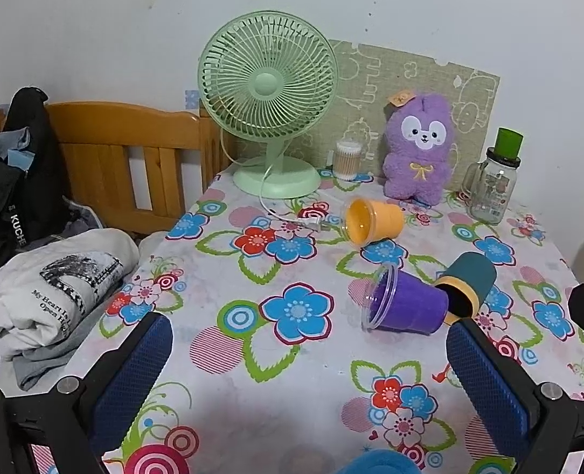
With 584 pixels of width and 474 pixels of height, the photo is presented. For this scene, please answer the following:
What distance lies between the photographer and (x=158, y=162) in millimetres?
760

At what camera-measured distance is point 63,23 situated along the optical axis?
60.3 centimetres

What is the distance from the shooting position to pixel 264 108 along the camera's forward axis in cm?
47.4

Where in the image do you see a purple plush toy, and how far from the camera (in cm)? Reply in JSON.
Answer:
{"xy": [420, 149], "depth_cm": 57.7}

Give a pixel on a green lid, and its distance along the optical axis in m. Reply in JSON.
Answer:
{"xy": [508, 143], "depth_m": 0.495}

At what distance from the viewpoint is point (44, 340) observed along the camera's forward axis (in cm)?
38.5

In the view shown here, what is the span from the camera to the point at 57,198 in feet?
2.542

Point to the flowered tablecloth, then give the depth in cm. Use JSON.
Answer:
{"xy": [304, 383], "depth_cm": 29.9}

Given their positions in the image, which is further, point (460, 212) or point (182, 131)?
point (182, 131)

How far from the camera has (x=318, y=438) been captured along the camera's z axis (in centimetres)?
25.0

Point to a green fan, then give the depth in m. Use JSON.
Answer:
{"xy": [269, 104], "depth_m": 0.468}

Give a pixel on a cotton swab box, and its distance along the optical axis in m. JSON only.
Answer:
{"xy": [348, 160], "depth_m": 0.666}

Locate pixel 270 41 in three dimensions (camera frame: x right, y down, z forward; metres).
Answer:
(-0.035, -0.285, 0.422)

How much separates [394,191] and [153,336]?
0.595 meters

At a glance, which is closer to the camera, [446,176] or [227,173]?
[446,176]

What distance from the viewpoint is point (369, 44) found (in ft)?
1.872

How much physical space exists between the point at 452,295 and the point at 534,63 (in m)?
0.564

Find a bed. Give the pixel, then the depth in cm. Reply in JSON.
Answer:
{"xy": [110, 125], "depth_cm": 71.4}

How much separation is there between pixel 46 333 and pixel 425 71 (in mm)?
834

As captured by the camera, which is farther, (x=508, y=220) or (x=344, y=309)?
(x=508, y=220)

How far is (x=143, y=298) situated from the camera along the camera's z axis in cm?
37.3

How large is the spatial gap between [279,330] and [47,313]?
14.31 inches

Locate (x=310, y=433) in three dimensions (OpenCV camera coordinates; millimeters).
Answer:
(14, 173, 254)
